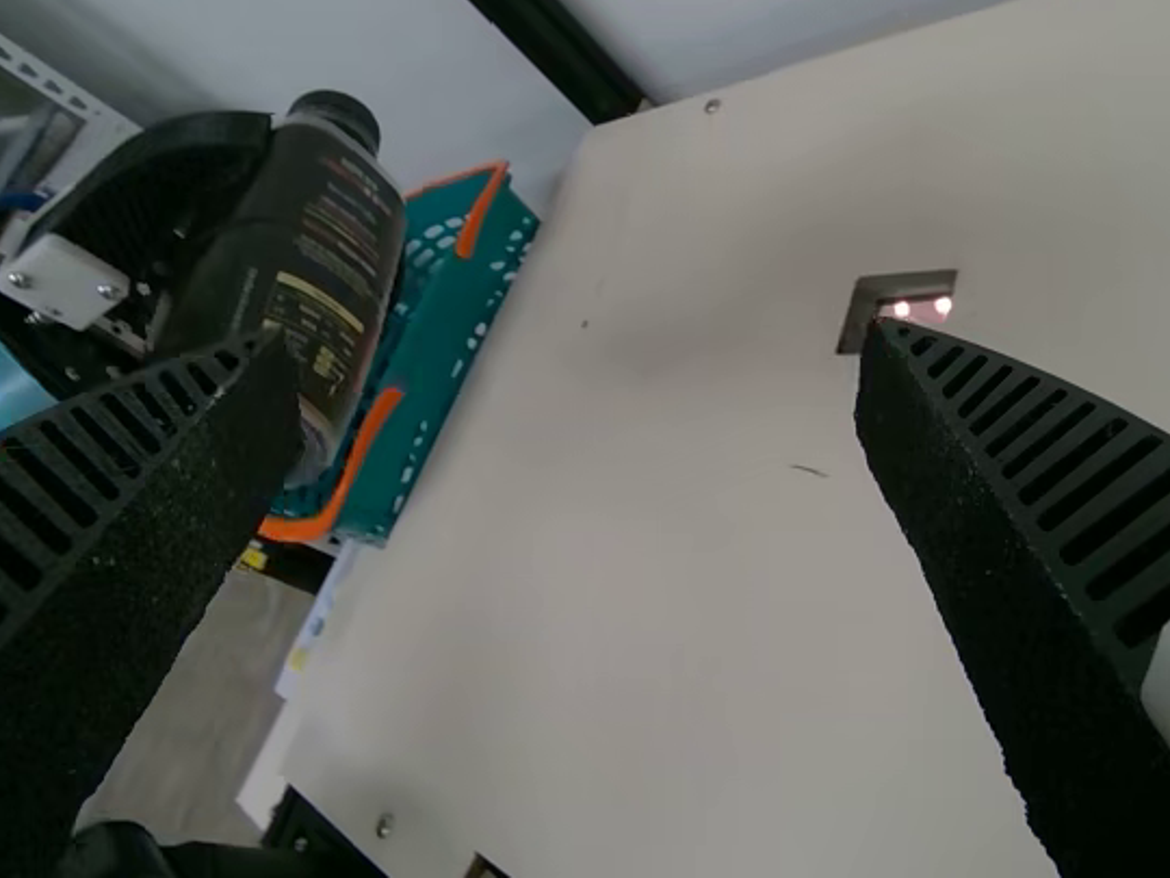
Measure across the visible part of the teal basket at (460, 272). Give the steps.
Physical span ~ 37.3 cm
Opposite edges: (332, 534), (491, 165)
Apparent span = sqrt((491 - 332)**2 + (534 - 165)**2) = 402 px
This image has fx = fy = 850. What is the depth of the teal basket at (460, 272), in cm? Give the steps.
Distance = focal length * physical span / apparent span = 850 * 37.3 / 402 = 78.9 cm
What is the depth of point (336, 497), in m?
0.653
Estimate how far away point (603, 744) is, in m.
0.444
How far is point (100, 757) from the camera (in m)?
0.079
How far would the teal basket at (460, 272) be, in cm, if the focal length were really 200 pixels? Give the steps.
Distance = focal length * physical span / apparent span = 200 * 37.3 / 402 = 18.6 cm
